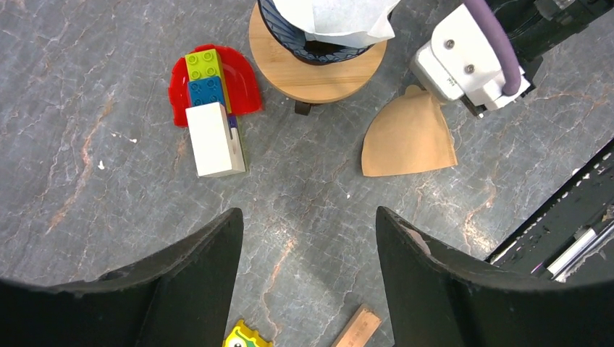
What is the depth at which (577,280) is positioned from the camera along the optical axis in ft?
1.151

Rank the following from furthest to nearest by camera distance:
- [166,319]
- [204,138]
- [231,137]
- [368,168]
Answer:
[368,168]
[231,137]
[204,138]
[166,319]

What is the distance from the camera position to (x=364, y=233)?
35.8 centimetres

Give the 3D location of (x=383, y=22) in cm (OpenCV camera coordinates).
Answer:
(4.4, -9.3, 19.0)

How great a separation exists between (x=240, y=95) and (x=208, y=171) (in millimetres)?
105

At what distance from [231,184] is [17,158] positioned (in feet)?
0.830

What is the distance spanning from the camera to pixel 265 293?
356 millimetres

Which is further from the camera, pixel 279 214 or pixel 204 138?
pixel 279 214

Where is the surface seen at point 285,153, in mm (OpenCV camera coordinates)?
(-30, -24, 361)

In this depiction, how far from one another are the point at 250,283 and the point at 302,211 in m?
0.101

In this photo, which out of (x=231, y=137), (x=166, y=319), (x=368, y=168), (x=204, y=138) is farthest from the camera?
(x=368, y=168)

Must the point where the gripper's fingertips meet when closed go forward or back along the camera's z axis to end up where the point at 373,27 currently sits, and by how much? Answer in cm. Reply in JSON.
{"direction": "forward", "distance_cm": 3.9}

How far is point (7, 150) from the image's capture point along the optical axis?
36.2 cm

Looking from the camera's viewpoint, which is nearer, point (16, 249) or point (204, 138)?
point (204, 138)

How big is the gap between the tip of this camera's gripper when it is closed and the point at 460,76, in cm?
12.5

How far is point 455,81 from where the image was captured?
189 mm

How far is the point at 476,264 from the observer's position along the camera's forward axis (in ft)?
0.266

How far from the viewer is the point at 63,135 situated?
1.189 ft

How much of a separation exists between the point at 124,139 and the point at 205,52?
14.8cm

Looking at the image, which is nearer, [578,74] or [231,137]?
[231,137]

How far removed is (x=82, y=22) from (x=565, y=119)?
579 millimetres

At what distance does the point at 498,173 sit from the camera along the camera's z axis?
0.359m

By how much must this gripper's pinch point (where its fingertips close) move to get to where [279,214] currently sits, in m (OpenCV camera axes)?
(-0.036, 0.027, 0.210)

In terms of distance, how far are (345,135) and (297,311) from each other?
20.8 centimetres

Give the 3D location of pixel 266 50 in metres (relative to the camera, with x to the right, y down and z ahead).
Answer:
(-0.039, -0.106, 0.267)

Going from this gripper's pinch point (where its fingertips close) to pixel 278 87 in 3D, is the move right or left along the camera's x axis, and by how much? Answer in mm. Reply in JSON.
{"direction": "left", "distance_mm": 27}

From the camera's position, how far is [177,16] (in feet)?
1.201
